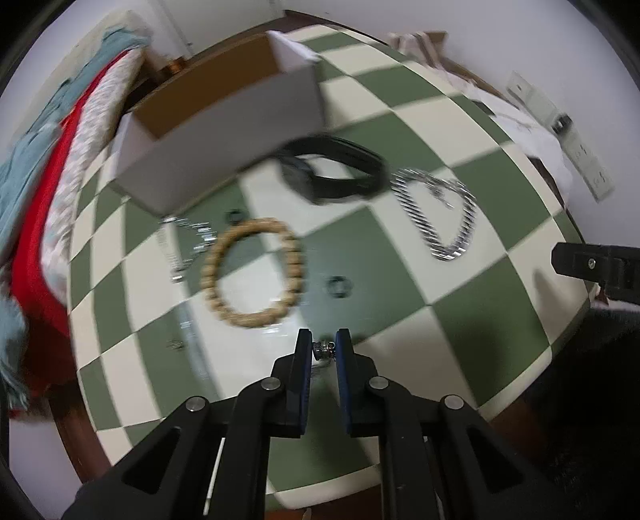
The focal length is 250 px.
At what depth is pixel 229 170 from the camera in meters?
0.185

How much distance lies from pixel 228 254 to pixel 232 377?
8.9 cm

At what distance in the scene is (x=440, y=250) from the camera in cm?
15.0

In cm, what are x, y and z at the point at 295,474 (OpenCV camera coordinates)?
(-1.8, 14.0, 12.5)

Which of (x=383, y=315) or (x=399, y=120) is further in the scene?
(x=399, y=120)

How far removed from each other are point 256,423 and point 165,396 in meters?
0.159

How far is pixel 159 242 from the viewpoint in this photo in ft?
0.618

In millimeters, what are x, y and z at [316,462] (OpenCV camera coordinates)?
(-4, 127, 127)

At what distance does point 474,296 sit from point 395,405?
113mm

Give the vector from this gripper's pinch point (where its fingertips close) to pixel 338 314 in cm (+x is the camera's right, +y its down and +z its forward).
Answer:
(1.0, -0.8, 2.0)

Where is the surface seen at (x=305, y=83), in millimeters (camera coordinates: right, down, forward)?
(-12, -134, 137)

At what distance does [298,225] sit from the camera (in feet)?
0.558

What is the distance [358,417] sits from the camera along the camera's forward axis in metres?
0.063

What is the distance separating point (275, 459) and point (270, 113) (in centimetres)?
24.7

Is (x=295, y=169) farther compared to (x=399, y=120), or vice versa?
(x=399, y=120)

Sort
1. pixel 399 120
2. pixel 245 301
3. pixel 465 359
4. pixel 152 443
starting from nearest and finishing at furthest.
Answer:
1. pixel 152 443
2. pixel 465 359
3. pixel 245 301
4. pixel 399 120

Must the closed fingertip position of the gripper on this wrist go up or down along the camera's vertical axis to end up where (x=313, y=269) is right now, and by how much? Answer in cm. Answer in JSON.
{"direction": "up", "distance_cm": 3.6}

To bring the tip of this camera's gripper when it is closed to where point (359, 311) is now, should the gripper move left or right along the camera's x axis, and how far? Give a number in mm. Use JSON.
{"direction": "right", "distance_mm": 23}

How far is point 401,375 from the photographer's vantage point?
0.444ft

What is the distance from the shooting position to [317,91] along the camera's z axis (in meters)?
0.147

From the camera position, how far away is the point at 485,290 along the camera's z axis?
139 millimetres

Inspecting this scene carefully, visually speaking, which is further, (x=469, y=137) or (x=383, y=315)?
(x=469, y=137)

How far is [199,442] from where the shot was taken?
48mm

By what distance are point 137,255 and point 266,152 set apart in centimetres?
15.9

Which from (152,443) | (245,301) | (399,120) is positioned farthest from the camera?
(399,120)

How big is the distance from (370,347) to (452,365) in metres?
0.056

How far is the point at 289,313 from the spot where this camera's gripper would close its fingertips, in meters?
0.033
